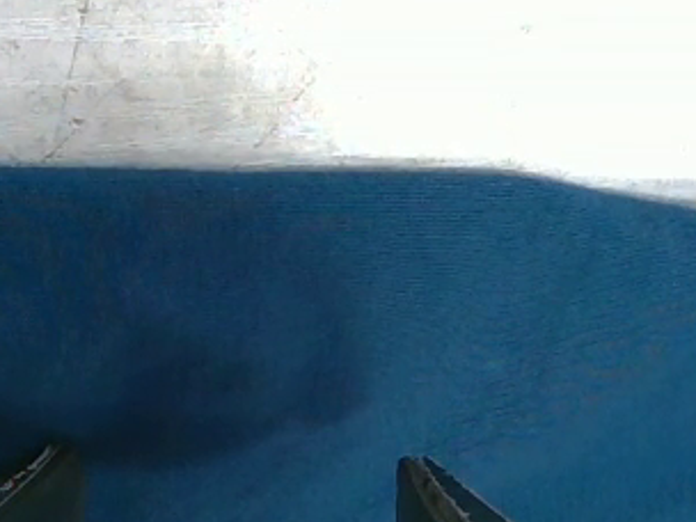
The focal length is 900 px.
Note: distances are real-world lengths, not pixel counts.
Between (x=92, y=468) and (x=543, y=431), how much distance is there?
0.10 meters

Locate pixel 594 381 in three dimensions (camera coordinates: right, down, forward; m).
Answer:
(0.054, 0.027, 0.202)

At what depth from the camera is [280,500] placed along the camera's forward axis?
16.9cm

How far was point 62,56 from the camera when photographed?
0.393 feet

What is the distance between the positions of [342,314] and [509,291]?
3.8cm

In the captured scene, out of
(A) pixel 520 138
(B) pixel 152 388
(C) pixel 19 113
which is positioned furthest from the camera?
(A) pixel 520 138

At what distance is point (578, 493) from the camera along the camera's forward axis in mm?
220

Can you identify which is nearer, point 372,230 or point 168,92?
point 168,92

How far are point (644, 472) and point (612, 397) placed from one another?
3.5 cm

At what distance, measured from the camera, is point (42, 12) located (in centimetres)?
11.6

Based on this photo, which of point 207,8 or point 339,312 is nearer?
point 207,8

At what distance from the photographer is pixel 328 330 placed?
15.9cm

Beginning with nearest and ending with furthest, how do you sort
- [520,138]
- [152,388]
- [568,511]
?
[152,388] → [520,138] → [568,511]

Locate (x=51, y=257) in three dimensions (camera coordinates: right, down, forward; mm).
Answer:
(-42, -1, 126)

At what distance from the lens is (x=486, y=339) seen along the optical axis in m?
0.18

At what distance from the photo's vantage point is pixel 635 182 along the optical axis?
195mm

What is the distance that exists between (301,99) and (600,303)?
8.6 centimetres

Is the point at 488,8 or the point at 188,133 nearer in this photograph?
the point at 188,133

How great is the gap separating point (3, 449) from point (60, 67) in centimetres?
5.9

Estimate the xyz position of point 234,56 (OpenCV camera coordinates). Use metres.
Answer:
(-0.017, -0.029, 0.134)

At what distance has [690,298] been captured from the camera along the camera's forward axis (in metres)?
0.21

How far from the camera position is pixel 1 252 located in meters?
0.12
